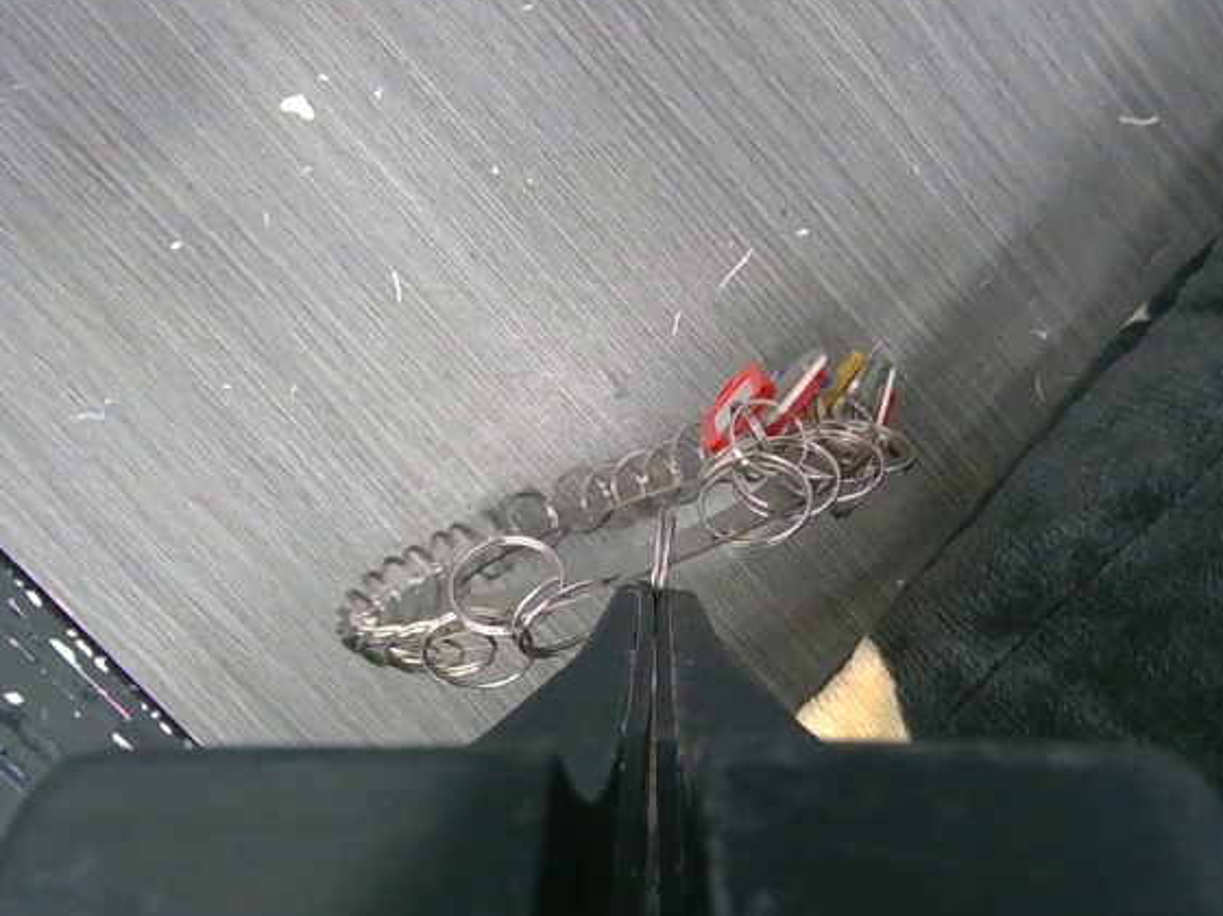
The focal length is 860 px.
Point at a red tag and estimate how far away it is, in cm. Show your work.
Pixel: (751, 384)
Endpoints: (705, 439), (767, 372)
Size in pixels = sqrt((767 - 705)**2 + (439 - 372)**2) = 91 px
Actual size ~ 3.1 cm
Depth = focal length * actual size / size in pixels = 860 * 3.1 / 91 = 29.3 cm
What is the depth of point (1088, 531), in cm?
17.9
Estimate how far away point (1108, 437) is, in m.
0.187
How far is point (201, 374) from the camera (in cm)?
29.6
